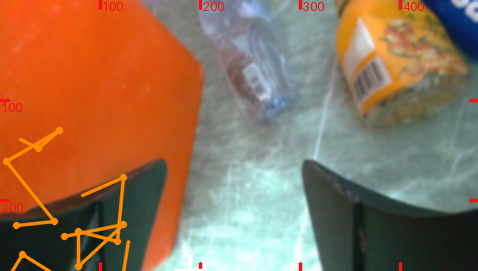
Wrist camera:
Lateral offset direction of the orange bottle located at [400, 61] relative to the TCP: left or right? Right
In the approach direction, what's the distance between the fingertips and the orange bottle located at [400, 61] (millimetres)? 42 mm
